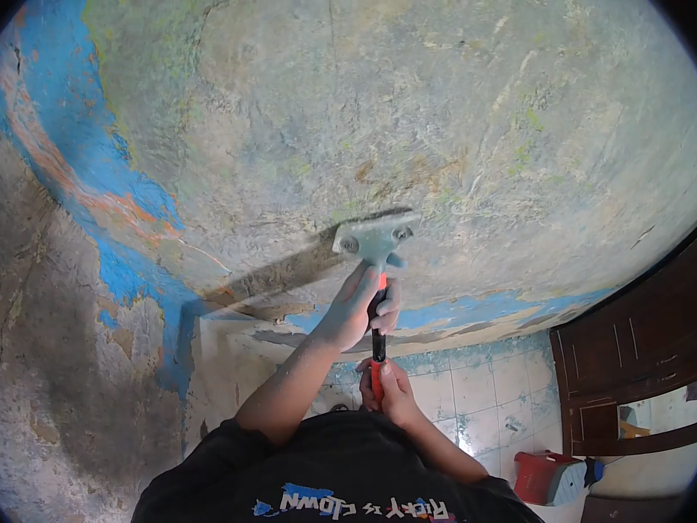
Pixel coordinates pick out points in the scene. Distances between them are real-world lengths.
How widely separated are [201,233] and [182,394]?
40.5 cm

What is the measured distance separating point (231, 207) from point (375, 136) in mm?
164

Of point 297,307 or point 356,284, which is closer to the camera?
point 356,284

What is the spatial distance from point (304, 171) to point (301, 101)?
0.071 m

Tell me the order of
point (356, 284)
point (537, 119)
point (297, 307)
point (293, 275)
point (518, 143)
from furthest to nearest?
1. point (297, 307)
2. point (293, 275)
3. point (356, 284)
4. point (518, 143)
5. point (537, 119)

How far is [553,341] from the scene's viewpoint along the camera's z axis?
155.1 centimetres

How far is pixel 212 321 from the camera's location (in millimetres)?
634

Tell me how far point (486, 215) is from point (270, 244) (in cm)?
28.1

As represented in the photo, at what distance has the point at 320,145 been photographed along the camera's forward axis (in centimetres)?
20.6

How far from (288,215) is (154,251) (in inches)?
8.79

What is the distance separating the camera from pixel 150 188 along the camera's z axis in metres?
0.212

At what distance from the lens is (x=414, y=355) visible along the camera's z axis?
1.508m

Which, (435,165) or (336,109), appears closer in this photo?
(336,109)

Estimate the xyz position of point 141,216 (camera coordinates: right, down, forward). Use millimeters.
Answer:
(-246, -56, 247)

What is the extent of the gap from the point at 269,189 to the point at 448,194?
186 mm

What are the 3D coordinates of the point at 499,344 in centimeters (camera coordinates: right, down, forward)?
(104.1, 55.3, 157.0)

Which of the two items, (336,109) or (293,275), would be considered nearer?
(336,109)

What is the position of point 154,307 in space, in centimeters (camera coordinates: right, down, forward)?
(-37.2, 8.6, 41.2)

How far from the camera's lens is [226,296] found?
0.491 m

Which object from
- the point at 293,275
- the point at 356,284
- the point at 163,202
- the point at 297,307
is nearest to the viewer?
the point at 163,202

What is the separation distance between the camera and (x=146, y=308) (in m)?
0.385

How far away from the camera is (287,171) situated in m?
0.228

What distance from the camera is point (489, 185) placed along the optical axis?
0.262 m
